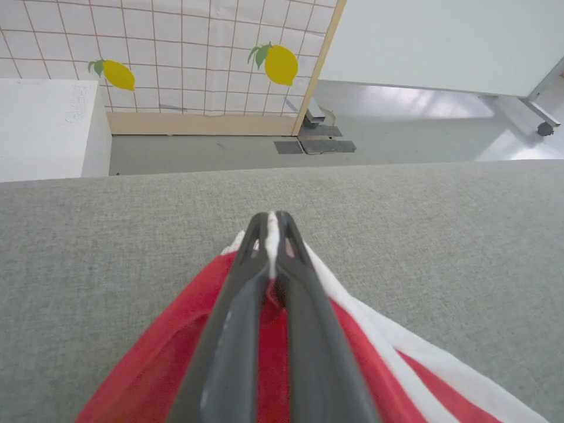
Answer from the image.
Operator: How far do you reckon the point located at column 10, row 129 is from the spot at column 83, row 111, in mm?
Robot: 113 mm
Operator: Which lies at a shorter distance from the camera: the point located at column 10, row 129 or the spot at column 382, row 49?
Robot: The point located at column 10, row 129 is closer to the camera.
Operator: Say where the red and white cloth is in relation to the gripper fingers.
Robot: Between the gripper fingers
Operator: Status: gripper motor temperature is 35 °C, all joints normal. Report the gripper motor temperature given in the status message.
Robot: The gripper motor temperature is 35 °C.
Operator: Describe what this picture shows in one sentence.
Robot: Dark gripper fingers hold a piece of red and white cloth over a grey surface, with a white grid panel decorated with yellow lemon shapes in the background.
